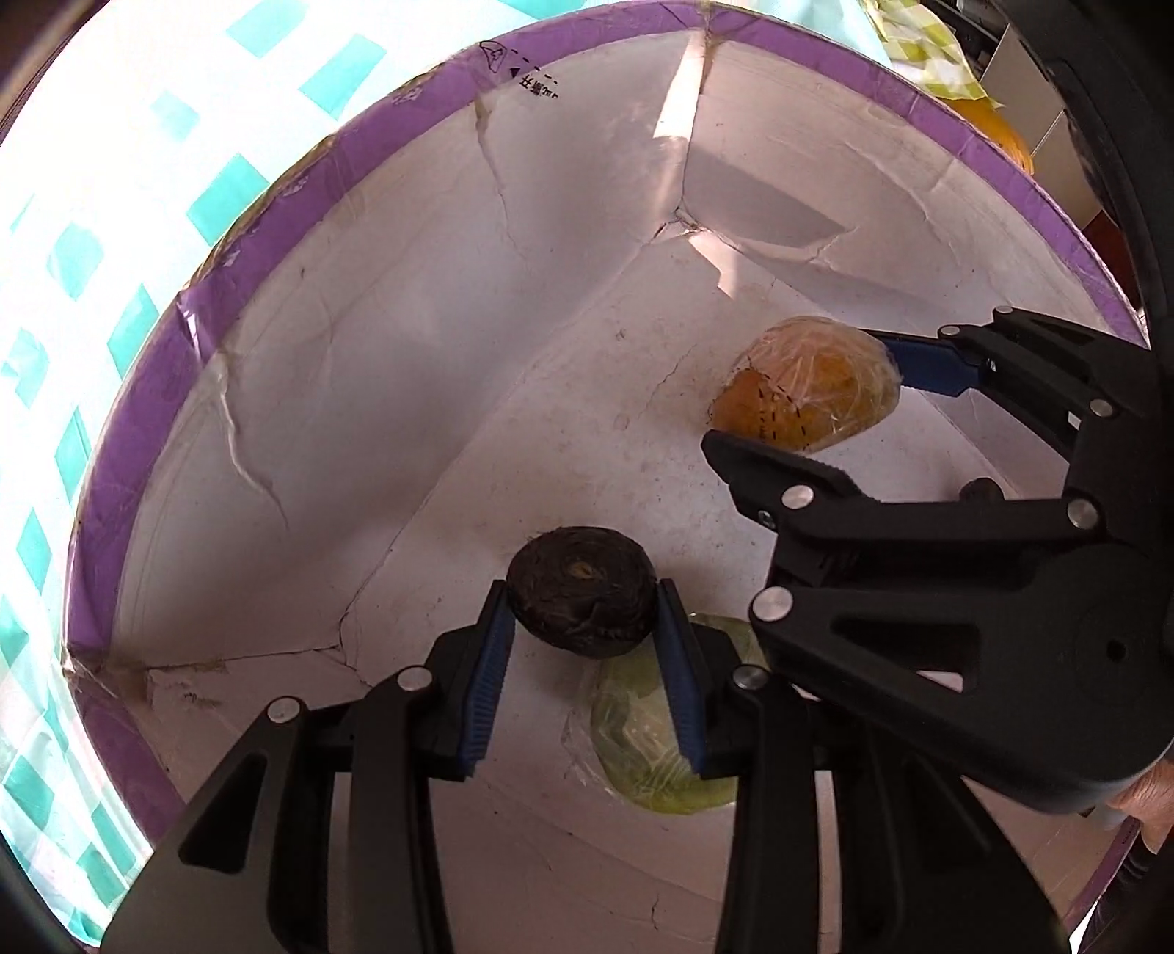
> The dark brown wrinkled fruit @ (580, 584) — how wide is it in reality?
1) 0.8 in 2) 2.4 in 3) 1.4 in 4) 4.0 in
3) 1.4 in
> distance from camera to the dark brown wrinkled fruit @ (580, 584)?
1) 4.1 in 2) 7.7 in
1) 4.1 in
